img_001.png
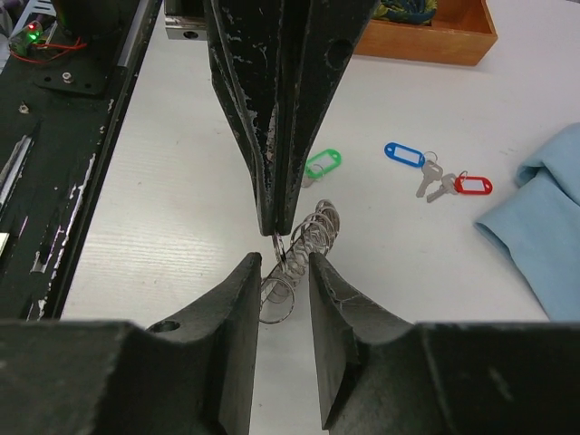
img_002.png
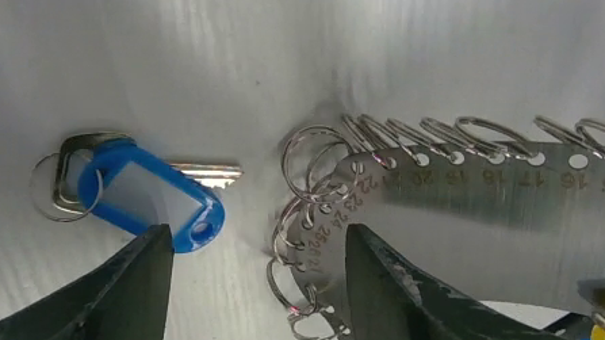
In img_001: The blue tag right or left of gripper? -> right
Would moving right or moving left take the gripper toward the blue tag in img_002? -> left
